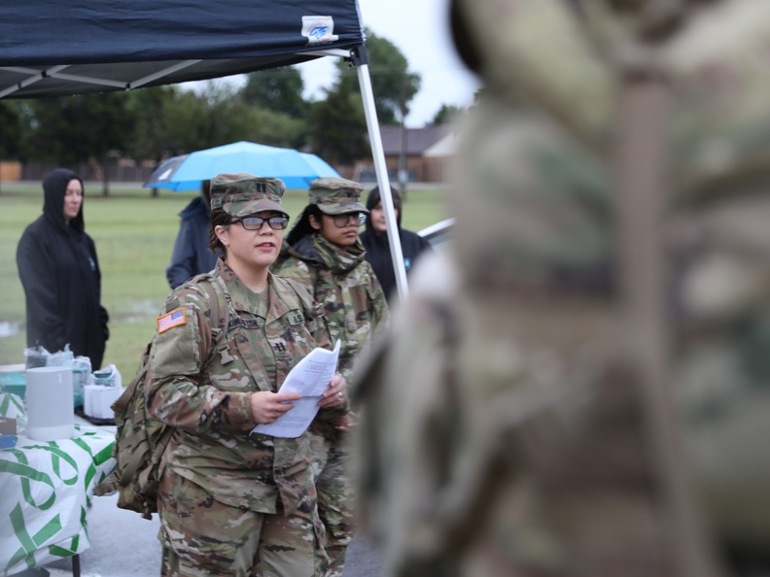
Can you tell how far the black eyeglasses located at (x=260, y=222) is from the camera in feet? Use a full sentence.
The black eyeglasses located at (x=260, y=222) sit 14.1 feet from the camera.
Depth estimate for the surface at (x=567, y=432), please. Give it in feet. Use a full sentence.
The image puts the surface at (x=567, y=432) at a depth of 7.2 feet.
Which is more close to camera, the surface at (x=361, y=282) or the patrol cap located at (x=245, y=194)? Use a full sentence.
From the camera's viewpoint, the closer of the surface at (x=361, y=282) and the patrol cap located at (x=245, y=194) is the patrol cap located at (x=245, y=194).
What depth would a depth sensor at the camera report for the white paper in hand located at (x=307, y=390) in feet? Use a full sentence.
From the viewpoint of this photo, the white paper in hand located at (x=307, y=390) is 13.5 feet away.
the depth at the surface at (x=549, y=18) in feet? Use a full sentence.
Seen from the camera, the surface at (x=549, y=18) lies at a depth of 7.3 feet.
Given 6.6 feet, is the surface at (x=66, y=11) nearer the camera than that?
No.
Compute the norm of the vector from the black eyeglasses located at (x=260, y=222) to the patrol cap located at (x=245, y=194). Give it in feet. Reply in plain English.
Straight-line distance, the black eyeglasses located at (x=260, y=222) to the patrol cap located at (x=245, y=194): 0.4 feet.
